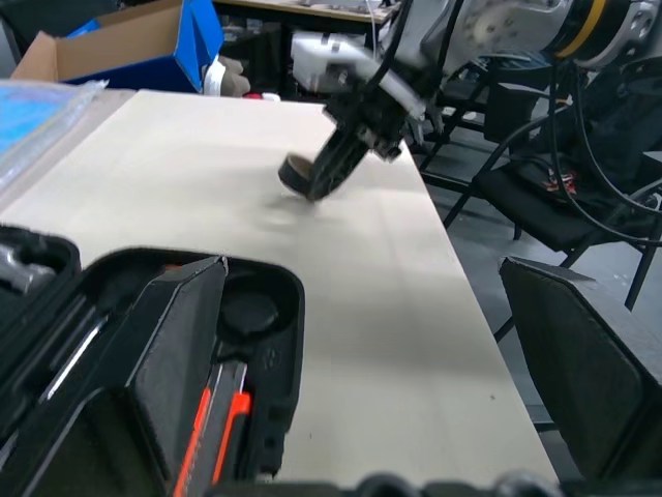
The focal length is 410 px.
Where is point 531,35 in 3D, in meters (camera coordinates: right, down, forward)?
(0.134, -0.141, 0.264)

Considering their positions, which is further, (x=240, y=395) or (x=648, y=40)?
(x=648, y=40)

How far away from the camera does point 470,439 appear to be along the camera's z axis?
0.687ft

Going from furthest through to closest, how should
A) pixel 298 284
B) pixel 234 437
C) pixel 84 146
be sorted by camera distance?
pixel 84 146 > pixel 298 284 > pixel 234 437

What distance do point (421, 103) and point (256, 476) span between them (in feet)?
0.838

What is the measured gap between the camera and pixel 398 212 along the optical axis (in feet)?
1.269

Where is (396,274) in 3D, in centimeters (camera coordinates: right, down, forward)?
(5.3, 1.9, 31.4)

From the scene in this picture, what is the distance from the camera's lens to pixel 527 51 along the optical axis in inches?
10.82

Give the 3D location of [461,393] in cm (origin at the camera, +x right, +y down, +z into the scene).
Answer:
(7.6, 8.3, 23.1)

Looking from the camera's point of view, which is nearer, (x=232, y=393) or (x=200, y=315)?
(x=200, y=315)

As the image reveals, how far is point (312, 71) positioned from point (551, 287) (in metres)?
0.249

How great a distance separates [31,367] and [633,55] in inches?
16.04

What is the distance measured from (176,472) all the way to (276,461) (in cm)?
11.2

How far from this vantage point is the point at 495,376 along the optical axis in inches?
9.61

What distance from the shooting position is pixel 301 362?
21.2 cm

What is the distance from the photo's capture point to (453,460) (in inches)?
7.86

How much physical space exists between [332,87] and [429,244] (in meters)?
0.152

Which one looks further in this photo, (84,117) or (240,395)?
(84,117)

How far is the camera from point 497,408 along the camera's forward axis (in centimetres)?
22.6

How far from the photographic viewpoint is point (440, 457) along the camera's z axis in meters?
0.200

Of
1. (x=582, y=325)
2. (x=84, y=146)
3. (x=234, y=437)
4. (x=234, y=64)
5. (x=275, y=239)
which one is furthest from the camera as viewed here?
(x=234, y=64)

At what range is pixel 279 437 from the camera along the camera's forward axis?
178 millimetres

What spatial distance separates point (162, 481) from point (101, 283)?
0.695 feet
